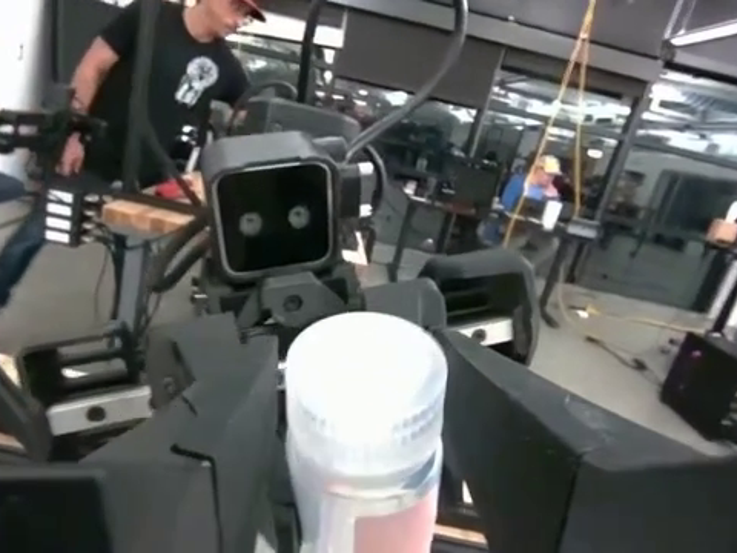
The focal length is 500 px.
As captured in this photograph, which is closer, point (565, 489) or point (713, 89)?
point (565, 489)

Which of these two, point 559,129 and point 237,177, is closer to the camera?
point 237,177

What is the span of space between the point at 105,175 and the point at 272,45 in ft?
10.106

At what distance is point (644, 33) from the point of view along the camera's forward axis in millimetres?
4122

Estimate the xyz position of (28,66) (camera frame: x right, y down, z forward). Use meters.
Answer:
(-2.484, -1.534, 3.377)

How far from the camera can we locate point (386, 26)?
4.218 metres

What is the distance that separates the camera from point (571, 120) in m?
4.318

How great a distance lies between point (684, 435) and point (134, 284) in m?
2.829

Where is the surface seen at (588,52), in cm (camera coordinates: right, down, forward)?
(176.5, -180.4, 416.5)

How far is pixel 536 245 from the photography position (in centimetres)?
411.7

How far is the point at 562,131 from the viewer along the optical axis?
4338 mm

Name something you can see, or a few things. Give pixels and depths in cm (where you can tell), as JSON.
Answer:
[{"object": "white-capped bottle", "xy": [363, 430], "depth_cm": 8.9}, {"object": "person", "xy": [163, 63]}]

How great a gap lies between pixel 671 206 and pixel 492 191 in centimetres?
180.2

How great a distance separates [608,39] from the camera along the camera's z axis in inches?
162.85

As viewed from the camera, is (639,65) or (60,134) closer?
(60,134)

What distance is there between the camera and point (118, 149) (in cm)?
157.7

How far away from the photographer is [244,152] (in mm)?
167

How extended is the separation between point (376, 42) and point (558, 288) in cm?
266.3
